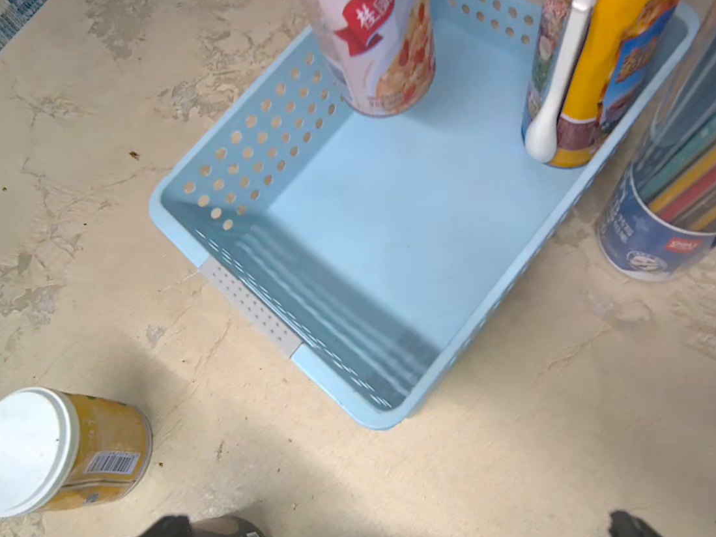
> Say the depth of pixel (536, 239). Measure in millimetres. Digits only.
227
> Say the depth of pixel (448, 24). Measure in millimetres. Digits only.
399
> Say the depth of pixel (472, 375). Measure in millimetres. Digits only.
290
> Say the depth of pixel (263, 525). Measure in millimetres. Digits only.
288
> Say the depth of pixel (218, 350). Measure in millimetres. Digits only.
343
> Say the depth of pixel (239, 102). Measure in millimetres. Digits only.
311
